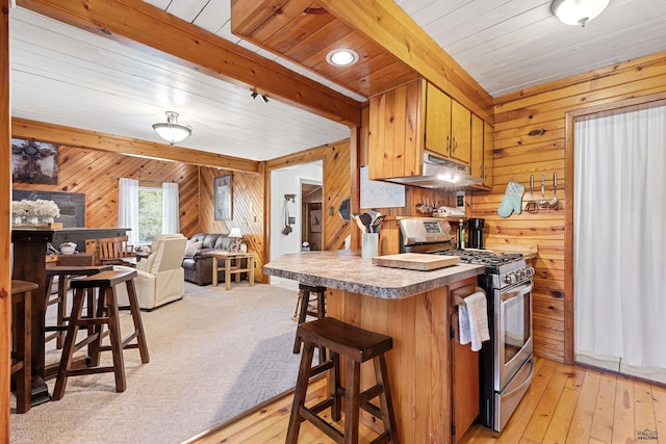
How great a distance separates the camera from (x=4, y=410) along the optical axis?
117 cm

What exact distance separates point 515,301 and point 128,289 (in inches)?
110

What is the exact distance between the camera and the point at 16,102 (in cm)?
314

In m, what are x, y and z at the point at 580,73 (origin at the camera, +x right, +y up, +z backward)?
(1.99, 1.20, -2.47)

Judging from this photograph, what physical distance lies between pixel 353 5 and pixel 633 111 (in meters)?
2.46

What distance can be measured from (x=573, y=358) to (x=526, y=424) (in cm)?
116

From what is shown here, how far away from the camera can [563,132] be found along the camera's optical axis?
2586 mm

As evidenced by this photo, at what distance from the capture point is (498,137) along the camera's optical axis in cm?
297

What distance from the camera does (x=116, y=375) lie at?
214cm

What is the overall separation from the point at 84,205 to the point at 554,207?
7715 millimetres

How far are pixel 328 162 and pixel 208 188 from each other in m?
4.32

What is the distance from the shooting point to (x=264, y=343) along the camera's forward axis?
302cm

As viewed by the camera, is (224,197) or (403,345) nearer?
(403,345)

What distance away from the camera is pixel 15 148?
5.39m

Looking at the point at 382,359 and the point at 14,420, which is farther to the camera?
the point at 14,420

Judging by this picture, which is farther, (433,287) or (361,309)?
(361,309)

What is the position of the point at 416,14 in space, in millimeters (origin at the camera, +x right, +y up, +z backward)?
(474, 1178, -1734)

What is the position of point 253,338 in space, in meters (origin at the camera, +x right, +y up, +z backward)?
(-0.82, -1.20, -3.15)

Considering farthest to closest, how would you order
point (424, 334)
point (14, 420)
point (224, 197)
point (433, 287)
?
1. point (224, 197)
2. point (14, 420)
3. point (424, 334)
4. point (433, 287)

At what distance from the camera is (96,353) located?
238 centimetres

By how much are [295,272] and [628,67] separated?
2907 millimetres

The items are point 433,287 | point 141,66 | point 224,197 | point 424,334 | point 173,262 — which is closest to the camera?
point 433,287

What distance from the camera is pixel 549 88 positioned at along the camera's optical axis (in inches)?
104
